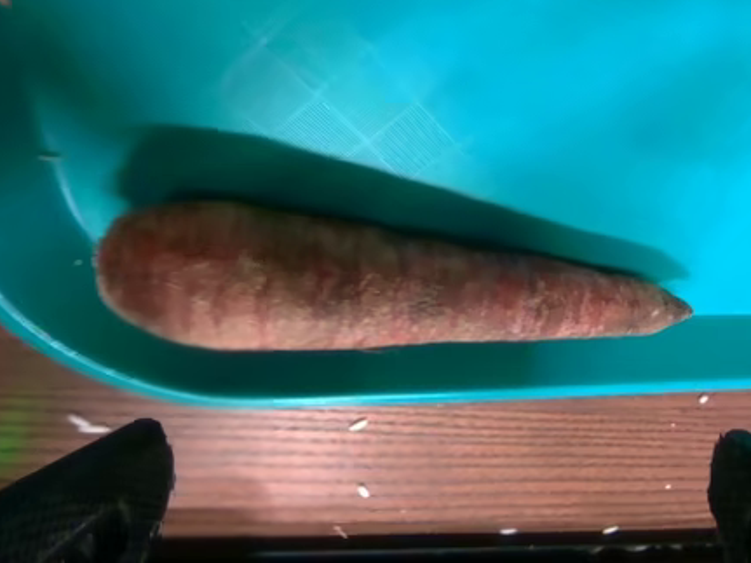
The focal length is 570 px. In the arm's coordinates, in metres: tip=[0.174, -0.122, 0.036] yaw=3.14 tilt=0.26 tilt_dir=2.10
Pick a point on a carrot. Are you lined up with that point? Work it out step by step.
Carrot: at (234, 276)
Spot straight below the gripper: (422, 343)
Gap right in the picture ≈ -0.032 m
Gap up in the picture ≈ 0.022 m
Picture right, in the arm's axes = (cos(yaw), sin(yaw)) = (cos(3.14), sin(3.14)) = (-1.000, 0.002)
Picture up, in the arm's axes = (-sin(yaw), cos(yaw)) = (-0.002, -1.000)
Move = gap right · picture right + gap up · picture up = -0.032 · (-1.000, 0.002) + 0.022 · (-0.002, -1.000) = (0.032, -0.022) m
Target = tip + move = (0.174, -0.122) + (0.032, -0.022) = (0.206, -0.144) m
Distance to move = √(0.032² + (-0.022)²) = 0.039 m
Lined up (within 0.02 m)? 0.039 ≥ 0.02, so no
